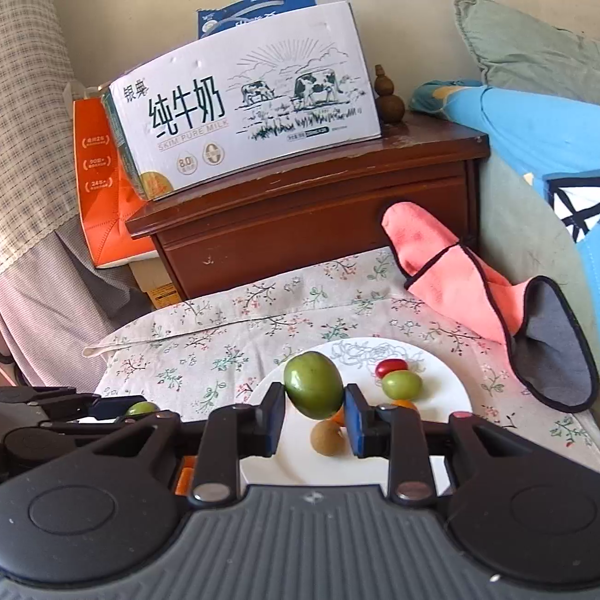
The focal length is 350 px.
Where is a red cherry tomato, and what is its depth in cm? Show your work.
Position in the image: (385, 367)
Opposite edges: (374, 372), (405, 361)
Span in the image = √((405 - 374)² + (372 - 361)²) = 33 px
Real span ≈ 3.1 cm
Depth = focal length · real span / span in the image = 350 · 3.1 / 33 = 32.9 cm
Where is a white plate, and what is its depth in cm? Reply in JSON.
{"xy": [295, 465], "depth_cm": 27.3}
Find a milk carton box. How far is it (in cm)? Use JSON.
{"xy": [279, 86], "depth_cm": 38.5}
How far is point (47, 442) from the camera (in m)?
0.151
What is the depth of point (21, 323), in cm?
53.3
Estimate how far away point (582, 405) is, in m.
0.227
